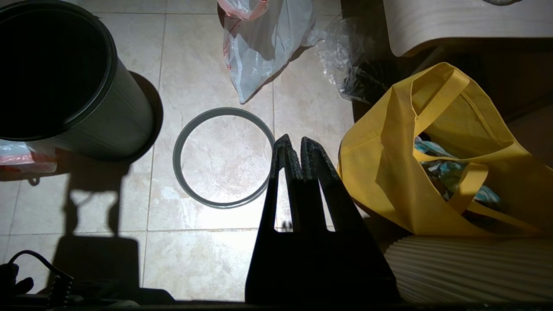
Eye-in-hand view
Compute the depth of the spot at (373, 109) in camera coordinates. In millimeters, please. I'd say 545 millimeters.
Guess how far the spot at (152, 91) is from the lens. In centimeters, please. Roughly 73.3 centimeters from the viewpoint.
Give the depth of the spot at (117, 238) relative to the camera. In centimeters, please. The camera is 64.2 centimeters from the spot at (117, 238).
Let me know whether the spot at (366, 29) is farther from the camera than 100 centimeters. no
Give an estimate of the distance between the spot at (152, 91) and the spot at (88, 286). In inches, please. My estimate is 18.6 inches.
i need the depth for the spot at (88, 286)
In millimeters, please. The spot at (88, 286) sits about 553 millimeters away.
